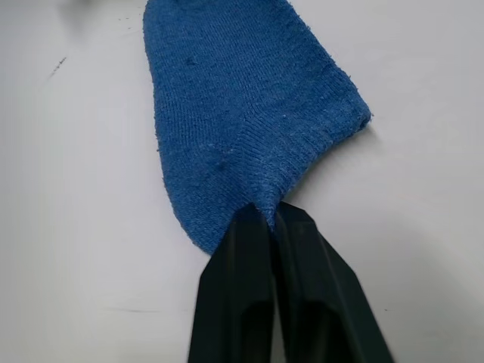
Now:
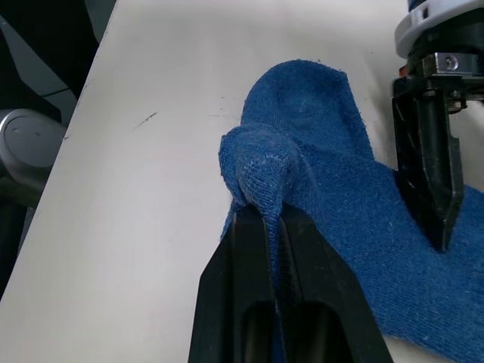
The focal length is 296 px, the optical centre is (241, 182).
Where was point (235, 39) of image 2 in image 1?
out of view
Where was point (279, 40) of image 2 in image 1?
out of view
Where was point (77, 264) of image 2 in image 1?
[22, 204]
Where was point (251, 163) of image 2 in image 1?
moved
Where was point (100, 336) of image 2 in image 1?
[66, 253]
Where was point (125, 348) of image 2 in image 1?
[94, 252]
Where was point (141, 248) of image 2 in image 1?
[81, 164]
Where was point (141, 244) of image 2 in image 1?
[81, 161]
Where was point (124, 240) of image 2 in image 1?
[62, 164]
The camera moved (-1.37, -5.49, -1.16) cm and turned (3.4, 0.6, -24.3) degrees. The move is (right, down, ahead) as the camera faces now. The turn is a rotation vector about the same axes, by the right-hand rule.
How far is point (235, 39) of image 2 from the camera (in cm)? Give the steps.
Same point in image 1: out of view, so can't triangulate
Depth by eye ≈ 20.9 cm
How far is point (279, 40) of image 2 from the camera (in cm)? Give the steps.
Same point in image 1: out of view, so can't triangulate
Depth by eye ≈ 21.3 cm
